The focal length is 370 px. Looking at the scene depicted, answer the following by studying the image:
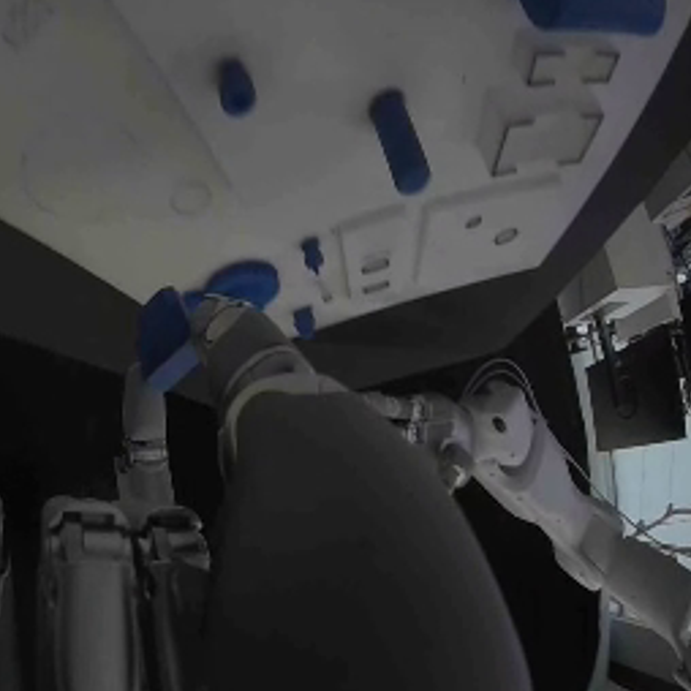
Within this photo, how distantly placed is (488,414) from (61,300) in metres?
0.45

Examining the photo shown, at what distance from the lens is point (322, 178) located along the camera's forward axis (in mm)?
201

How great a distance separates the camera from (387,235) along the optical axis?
286mm

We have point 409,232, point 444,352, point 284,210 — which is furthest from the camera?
point 444,352

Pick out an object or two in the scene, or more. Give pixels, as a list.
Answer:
- board (93, 31)

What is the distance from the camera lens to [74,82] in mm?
110

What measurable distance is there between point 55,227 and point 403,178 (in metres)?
0.18

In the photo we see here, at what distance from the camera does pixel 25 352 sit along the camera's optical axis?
23.9 centimetres

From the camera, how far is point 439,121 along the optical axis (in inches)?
8.04

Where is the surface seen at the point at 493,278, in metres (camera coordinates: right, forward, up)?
(0.176, 0.437, 0.067)

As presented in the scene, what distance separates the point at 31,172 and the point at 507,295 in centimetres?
51.3

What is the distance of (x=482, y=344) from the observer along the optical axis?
0.71 m

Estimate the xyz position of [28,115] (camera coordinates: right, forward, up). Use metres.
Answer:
(-0.119, 0.107, 0.089)

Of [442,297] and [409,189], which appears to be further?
[442,297]

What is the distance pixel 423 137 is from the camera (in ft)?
0.70

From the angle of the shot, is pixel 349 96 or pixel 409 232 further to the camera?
pixel 409 232

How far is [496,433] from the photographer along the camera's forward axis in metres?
0.43

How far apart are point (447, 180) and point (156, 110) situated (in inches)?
7.39
